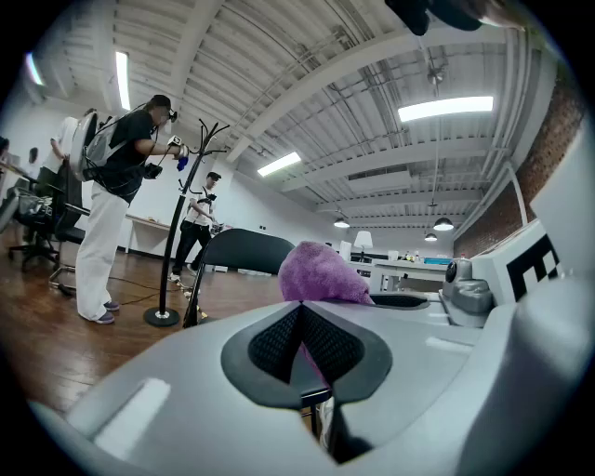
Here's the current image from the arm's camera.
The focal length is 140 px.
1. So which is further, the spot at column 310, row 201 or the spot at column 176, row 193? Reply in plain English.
the spot at column 310, row 201
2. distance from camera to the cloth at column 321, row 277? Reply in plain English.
About 0.12 metres.
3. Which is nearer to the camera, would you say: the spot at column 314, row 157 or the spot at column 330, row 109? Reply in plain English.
The closer one is the spot at column 330, row 109.
